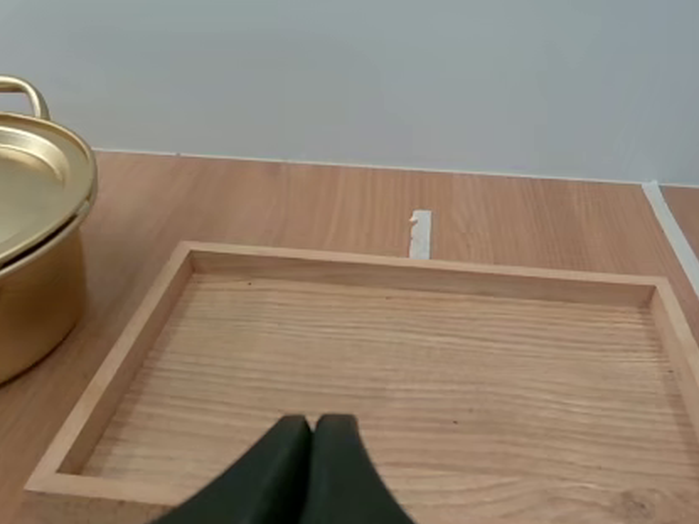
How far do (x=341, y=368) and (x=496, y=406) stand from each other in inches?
2.82

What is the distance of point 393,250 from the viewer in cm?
39.6

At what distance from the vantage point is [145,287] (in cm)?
36.8

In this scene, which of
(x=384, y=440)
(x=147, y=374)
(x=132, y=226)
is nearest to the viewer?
(x=384, y=440)

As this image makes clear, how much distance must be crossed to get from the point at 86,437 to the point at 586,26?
0.363 metres

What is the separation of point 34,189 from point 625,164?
1.234 feet

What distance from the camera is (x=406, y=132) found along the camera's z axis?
46.6 cm

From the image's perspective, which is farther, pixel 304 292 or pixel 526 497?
pixel 304 292

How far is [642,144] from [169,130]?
0.342 metres

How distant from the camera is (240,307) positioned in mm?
336

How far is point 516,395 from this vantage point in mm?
285

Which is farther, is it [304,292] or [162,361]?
[304,292]

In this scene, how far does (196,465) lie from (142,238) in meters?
0.191

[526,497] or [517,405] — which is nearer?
[526,497]

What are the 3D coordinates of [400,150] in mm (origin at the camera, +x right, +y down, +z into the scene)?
(37, -81, 476)

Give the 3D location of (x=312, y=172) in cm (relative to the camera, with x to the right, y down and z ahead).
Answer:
(-2.6, -6.5, 47.8)

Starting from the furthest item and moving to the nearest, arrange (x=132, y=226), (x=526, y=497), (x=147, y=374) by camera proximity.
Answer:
(x=132, y=226) → (x=147, y=374) → (x=526, y=497)

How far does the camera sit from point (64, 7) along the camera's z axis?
0.445 m

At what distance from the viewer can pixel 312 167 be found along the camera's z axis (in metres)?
0.486

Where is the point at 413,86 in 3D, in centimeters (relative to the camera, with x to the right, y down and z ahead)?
(4.4, -12.0, 44.5)

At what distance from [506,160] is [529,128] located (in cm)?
3.0

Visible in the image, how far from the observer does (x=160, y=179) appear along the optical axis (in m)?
0.471

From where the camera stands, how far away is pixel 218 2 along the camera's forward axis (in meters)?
0.428
